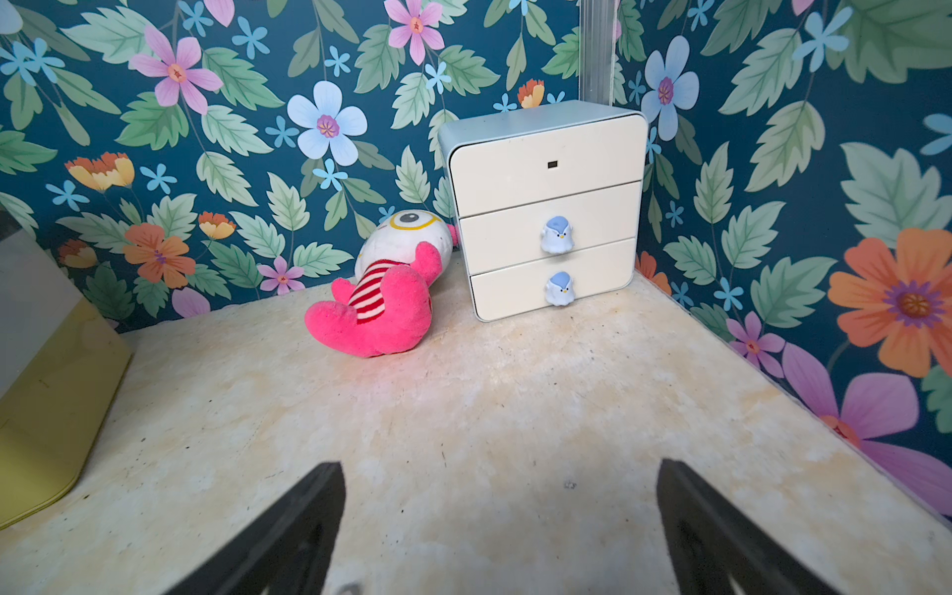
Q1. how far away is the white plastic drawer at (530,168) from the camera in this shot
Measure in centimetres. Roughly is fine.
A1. 28 cm.

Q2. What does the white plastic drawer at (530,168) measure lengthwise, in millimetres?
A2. 173 mm end to end.

